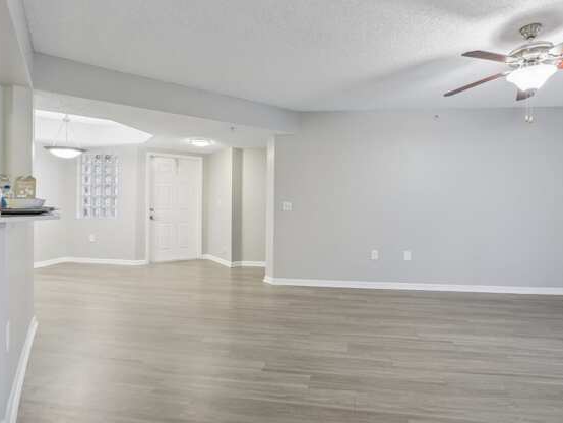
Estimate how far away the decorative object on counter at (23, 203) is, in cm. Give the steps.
Edge pixels: (7, 203), (45, 203)
Real span ≈ 19.4 cm
Span in the image = 45 - 7 = 38 px
Focal length ≈ 340 px
Depth = focal length × real span / span in the image = 340 × 19.4 / 38 = 173.6 cm
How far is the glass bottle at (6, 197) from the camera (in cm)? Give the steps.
Edge pixels: (7, 183), (4, 208)
Real span ≈ 13.1 cm
Span in the image = √((7 - 4)² + (208 - 183)²) = 25 px
Depth = focal length × real span / span in the image = 340 × 13.1 / 25 = 178.2 cm
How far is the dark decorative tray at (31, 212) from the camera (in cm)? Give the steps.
Edge pixels: (0, 212), (55, 210)
Real span ≈ 27.3 cm
Span in the image = √((55 - 0)² + (212 - 210)²) = 55 px
Depth = focal length × real span / span in the image = 340 × 27.3 / 55 = 168.8 cm
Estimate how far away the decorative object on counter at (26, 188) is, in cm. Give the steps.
Edge pixels: (13, 186), (36, 186)
Real span ≈ 13.4 cm
Span in the image = 36 - 13 = 23 px
Depth = focal length × real span / span in the image = 340 × 13.4 / 23 = 198.1 cm
